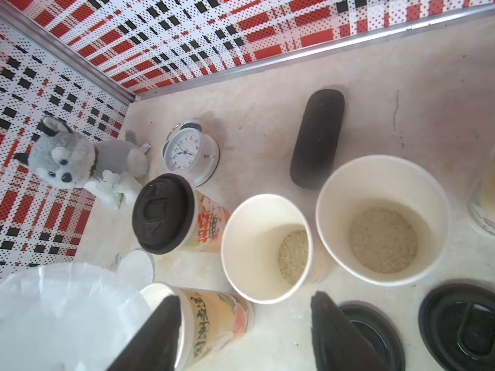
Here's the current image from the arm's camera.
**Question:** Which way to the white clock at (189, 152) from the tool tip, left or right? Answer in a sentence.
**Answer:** In this image, the white clock at (189, 152) sits on the gripper's left.

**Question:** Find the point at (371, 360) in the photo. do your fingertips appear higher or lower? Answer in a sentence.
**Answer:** The fingertips are higher in the photo.

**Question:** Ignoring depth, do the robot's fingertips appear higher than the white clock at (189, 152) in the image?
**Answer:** No.

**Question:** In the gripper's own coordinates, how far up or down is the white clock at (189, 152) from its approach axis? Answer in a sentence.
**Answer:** In the gripper's frame, the vertical correction needed to align with the white clock at (189, 152) is 8.6 centimeters down.

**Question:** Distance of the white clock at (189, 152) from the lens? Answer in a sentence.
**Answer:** The white clock at (189, 152) appears at a camera distance of 49.9 centimeters.

